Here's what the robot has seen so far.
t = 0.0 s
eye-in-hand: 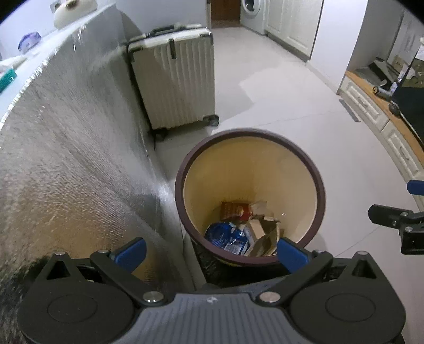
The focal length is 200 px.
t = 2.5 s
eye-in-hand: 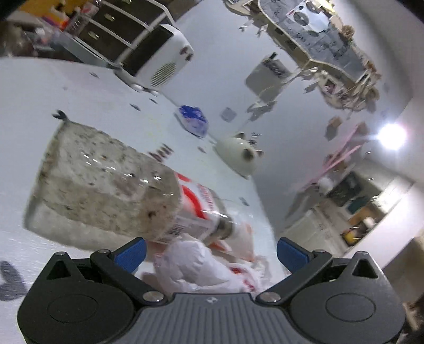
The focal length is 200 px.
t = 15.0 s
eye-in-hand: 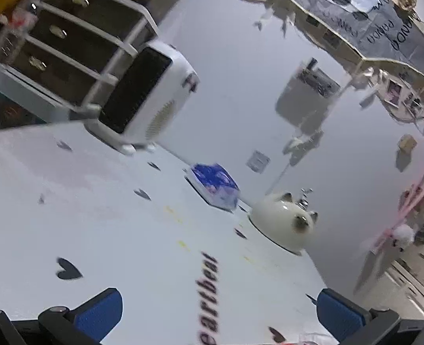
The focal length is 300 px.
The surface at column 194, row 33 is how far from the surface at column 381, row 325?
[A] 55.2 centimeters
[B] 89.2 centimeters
[B] 89.2 centimeters

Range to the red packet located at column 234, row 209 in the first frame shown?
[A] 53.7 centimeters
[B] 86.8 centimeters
[A] 53.7 centimeters

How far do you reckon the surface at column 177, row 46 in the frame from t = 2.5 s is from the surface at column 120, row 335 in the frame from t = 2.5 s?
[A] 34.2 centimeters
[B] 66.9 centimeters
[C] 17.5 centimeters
[B] 66.9 centimeters

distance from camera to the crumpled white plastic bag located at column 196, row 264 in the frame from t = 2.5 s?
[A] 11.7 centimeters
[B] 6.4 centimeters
[A] 11.7 centimeters

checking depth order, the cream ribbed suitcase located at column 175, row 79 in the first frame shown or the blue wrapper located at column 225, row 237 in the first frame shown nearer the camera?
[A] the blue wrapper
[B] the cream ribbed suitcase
[A] the blue wrapper

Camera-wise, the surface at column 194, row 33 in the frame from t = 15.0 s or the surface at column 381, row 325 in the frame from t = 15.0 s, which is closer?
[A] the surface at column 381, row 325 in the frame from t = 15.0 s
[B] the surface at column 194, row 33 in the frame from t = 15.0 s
[A] the surface at column 381, row 325 in the frame from t = 15.0 s

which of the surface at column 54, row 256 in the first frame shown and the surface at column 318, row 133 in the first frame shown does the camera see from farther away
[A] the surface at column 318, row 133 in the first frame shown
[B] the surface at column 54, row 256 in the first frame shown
[A] the surface at column 318, row 133 in the first frame shown

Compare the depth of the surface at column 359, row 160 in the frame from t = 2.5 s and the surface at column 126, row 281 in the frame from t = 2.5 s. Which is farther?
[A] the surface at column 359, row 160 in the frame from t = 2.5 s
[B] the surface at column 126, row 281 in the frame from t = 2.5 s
[A] the surface at column 359, row 160 in the frame from t = 2.5 s

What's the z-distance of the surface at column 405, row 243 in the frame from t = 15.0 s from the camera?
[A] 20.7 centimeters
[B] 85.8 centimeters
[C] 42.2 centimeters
[B] 85.8 centimeters

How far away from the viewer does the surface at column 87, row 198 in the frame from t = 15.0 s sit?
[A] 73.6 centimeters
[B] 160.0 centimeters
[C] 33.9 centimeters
[C] 33.9 centimeters

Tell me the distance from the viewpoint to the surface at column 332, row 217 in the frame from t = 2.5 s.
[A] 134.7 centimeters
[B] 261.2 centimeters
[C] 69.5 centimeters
[B] 261.2 centimeters

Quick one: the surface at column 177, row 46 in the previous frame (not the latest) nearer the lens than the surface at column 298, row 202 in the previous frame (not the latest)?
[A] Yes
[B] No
[A] Yes

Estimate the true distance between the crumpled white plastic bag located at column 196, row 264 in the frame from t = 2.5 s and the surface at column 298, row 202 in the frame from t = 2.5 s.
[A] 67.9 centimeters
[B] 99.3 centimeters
[B] 99.3 centimeters

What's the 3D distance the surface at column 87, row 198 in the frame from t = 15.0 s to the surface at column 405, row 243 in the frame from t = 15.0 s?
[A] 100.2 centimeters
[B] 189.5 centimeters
[A] 100.2 centimeters

